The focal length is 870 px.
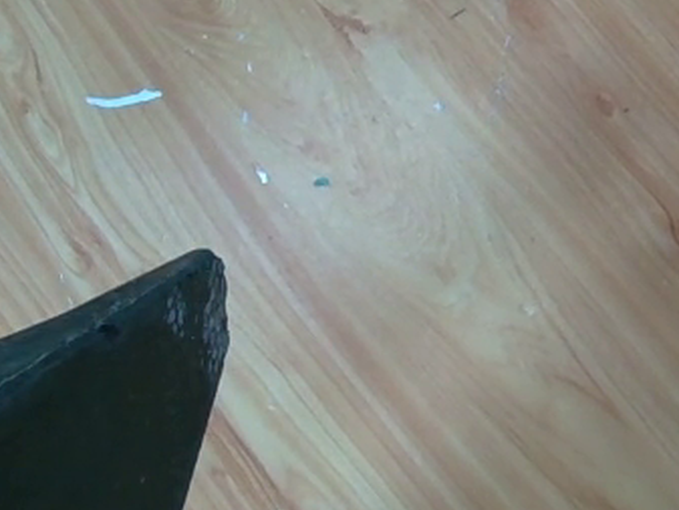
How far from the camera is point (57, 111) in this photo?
393mm

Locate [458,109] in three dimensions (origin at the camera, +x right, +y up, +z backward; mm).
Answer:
(48, 58, -341)

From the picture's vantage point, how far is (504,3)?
0.339 meters

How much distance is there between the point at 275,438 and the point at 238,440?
15 mm

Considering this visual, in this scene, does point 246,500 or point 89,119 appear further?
point 89,119

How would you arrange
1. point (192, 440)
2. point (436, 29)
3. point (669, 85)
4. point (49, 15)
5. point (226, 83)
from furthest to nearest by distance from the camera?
point (49, 15), point (226, 83), point (436, 29), point (669, 85), point (192, 440)

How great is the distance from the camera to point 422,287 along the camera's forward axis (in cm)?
34.0

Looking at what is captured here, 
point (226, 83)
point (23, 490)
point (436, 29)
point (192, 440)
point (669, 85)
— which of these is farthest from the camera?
point (226, 83)

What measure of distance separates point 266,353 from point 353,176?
0.077m

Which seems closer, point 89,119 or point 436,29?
point 436,29

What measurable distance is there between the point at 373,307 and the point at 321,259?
29 millimetres

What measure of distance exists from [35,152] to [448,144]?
0.580ft

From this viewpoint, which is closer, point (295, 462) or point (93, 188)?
point (295, 462)

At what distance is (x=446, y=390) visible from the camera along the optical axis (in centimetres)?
33.4

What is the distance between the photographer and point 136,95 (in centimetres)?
38.3

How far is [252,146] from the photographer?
366mm

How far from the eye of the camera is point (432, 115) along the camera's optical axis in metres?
0.344

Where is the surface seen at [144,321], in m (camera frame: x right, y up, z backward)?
(-0.025, -0.009, -0.125)

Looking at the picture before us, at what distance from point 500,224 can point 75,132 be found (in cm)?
18.5

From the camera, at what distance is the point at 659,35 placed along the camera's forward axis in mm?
319

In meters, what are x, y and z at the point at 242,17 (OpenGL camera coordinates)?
(-0.039, 0.101, -0.372)

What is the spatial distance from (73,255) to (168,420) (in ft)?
0.870

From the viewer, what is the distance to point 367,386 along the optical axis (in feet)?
1.127
